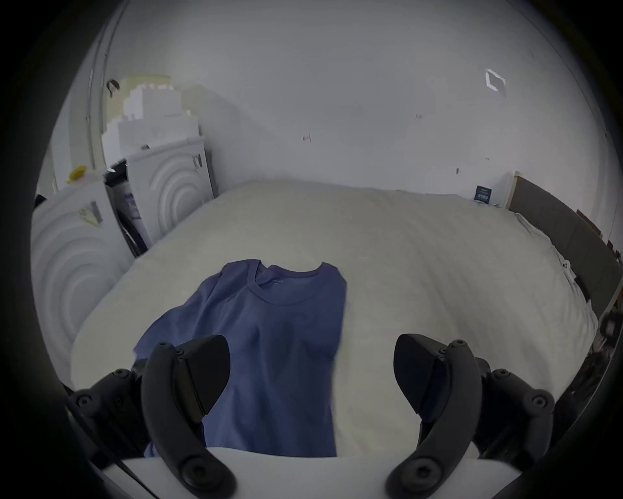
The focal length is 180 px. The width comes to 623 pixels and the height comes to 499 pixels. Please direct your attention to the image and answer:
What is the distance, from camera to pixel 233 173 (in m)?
1.070

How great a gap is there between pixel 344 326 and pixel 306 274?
0.134 m

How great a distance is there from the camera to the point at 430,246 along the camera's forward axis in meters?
0.470

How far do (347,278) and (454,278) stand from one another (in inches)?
11.02

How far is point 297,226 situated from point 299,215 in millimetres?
77

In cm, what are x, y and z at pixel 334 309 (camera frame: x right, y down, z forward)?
(3.8, 10.2, 30.8)

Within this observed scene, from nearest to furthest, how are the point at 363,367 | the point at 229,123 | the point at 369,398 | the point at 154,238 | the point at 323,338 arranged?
the point at 369,398 → the point at 363,367 → the point at 323,338 → the point at 154,238 → the point at 229,123

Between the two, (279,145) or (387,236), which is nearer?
(387,236)

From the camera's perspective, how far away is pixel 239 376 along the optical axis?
0.200m

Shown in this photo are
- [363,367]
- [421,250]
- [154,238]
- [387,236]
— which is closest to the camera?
[363,367]

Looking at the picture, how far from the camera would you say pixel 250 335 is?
0.826ft

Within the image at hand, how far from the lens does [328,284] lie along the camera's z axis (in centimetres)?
35.0

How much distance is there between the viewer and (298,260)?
42.6 cm

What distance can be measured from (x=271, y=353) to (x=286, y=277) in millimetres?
164

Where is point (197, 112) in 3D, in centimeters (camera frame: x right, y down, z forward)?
(-74.3, -89.4, 81.8)

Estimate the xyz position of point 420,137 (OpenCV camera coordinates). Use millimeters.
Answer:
(635, -660, 831)

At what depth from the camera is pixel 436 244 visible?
48.2 centimetres

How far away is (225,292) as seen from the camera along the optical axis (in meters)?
0.322

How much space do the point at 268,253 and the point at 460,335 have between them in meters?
0.459

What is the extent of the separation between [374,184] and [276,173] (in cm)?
59.7

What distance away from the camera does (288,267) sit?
1.325ft

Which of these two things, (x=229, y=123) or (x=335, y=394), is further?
(x=229, y=123)

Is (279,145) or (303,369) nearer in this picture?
(303,369)
